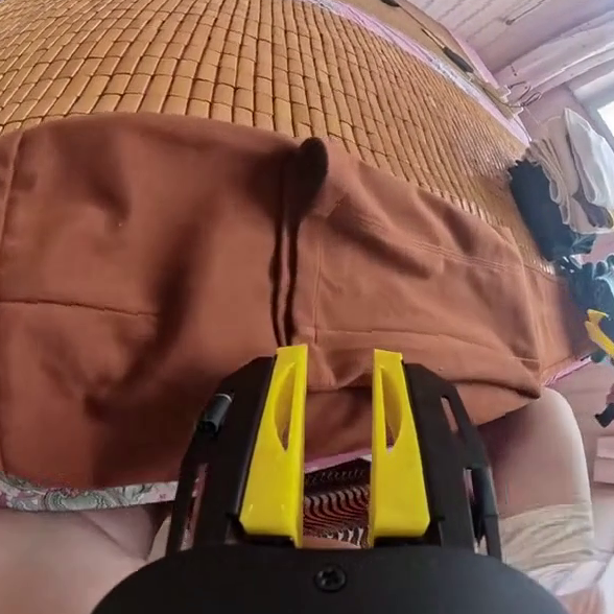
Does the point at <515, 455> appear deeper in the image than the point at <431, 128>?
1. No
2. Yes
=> 1
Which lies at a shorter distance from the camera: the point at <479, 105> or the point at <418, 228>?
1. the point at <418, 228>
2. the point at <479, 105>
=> 1
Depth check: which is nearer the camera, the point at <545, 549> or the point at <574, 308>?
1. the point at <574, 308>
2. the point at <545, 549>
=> 2
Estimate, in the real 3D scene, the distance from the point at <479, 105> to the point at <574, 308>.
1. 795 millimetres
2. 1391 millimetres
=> 1
